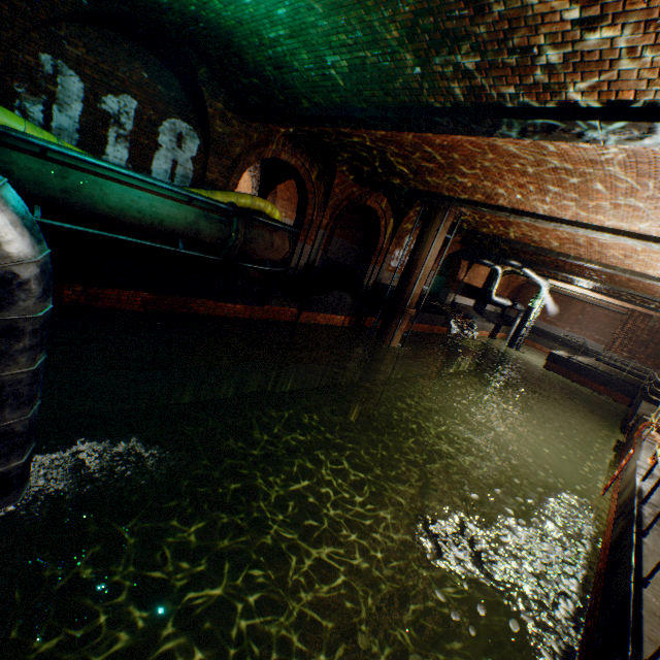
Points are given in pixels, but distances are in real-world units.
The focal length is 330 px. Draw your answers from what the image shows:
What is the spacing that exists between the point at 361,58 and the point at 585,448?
25.3 m

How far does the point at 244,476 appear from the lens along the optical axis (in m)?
9.83

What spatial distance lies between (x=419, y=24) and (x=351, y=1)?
0.86 m

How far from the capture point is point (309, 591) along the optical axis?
7.47m

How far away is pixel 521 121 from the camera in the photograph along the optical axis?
13.5 feet

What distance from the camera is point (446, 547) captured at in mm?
9867

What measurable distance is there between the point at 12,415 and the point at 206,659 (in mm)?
5962

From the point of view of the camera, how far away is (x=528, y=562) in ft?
32.1

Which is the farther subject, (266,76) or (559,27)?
(266,76)

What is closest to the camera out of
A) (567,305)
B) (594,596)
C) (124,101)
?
(594,596)

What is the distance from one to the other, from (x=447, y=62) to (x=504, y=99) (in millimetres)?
851

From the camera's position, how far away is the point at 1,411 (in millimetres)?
2773

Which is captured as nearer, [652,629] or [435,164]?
[652,629]

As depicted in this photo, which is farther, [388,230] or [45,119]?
[388,230]

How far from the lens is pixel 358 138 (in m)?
8.78

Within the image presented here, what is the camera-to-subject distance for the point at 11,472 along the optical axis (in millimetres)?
3070

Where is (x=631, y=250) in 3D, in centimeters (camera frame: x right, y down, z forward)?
(880, -233, 962)

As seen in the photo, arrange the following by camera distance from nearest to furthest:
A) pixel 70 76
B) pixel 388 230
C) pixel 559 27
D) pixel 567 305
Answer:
1. pixel 559 27
2. pixel 70 76
3. pixel 388 230
4. pixel 567 305

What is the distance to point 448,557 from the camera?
374 inches

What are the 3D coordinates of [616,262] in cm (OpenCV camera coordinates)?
(935, -221, 1078)

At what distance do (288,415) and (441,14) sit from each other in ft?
39.0

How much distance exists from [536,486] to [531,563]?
20.5 feet

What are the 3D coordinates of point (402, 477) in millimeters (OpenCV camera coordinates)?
(2809, 5718, 12750)
